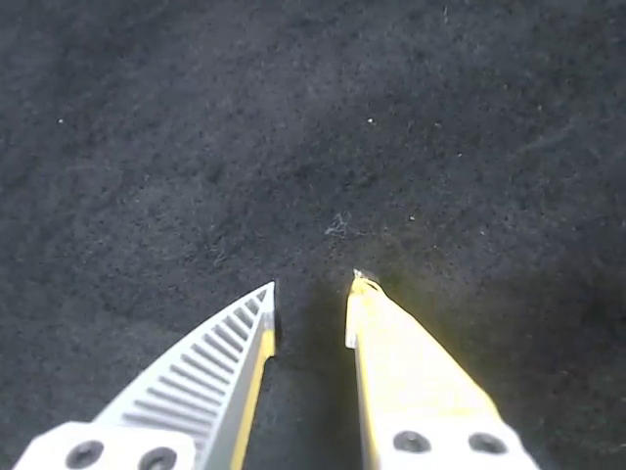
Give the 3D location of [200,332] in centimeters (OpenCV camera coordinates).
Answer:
(-2.4, 2.4, 10.3)

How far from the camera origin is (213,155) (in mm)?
137

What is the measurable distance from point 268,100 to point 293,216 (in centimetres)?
3.6

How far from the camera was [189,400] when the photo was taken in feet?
0.276

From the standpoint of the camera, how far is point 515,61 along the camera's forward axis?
0.132m

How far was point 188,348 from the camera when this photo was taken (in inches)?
3.87

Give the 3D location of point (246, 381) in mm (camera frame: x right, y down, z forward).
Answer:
(-12, 33, 97)

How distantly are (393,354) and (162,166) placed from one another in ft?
0.290

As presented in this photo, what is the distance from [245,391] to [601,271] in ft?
0.366

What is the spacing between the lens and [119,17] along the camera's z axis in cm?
13.9

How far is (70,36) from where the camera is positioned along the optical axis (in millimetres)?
140

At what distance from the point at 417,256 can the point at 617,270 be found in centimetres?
6.1

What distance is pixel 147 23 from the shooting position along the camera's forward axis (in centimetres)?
13.8

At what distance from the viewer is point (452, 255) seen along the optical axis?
13.5cm

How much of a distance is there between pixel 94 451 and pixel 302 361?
2.95 inches

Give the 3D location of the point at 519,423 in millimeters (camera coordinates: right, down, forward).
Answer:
(66, 59, 135)

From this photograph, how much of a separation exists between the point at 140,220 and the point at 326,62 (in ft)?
0.245

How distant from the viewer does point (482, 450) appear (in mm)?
72
